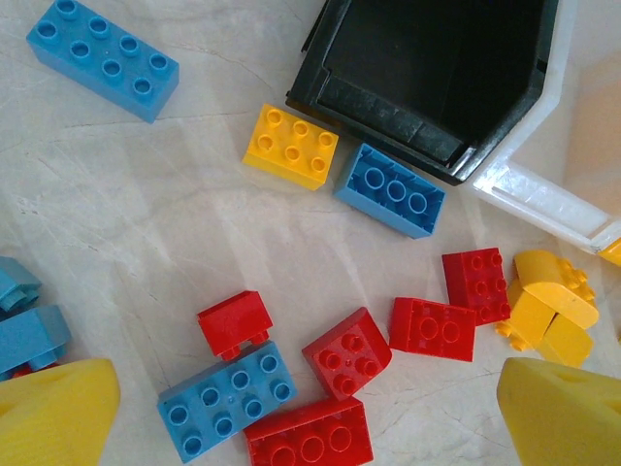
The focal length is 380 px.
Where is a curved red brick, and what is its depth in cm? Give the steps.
Location: (347, 351)
Edge pixels: (318, 378), (381, 334)
Size in the image = √((381 − 318)² + (378 − 334)²) = 77 px
True size ≈ 4.6 cm
Depth = focal length × true size / size in the image = 380 × 4.6 / 77 = 22.7 cm
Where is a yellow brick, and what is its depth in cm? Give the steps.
Location: (291, 146)
Edge pixels: (253, 132), (331, 164)
Size in the image = √((331 − 253)² + (164 − 132)²) = 84 px
True size ≈ 4.7 cm
Depth = focal length × true size / size in the image = 380 × 4.7 / 84 = 21.3 cm
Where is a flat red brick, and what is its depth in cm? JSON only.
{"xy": [309, 439], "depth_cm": 19.4}
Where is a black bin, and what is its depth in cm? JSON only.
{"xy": [427, 68], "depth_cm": 27.7}
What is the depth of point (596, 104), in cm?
30.9
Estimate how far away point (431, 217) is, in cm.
23.7
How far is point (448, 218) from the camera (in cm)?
26.7
